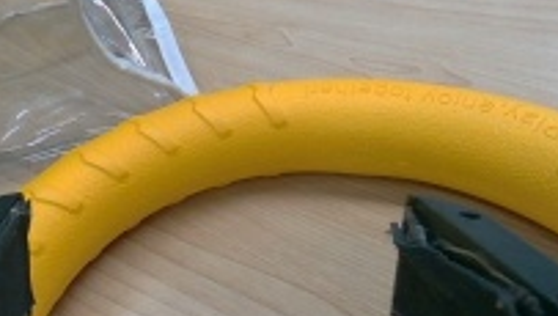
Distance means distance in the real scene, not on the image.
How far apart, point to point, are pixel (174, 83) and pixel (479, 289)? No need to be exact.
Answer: 10 in
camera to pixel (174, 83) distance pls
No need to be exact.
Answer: 13 in
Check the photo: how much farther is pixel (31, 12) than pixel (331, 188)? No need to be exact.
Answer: 6 in
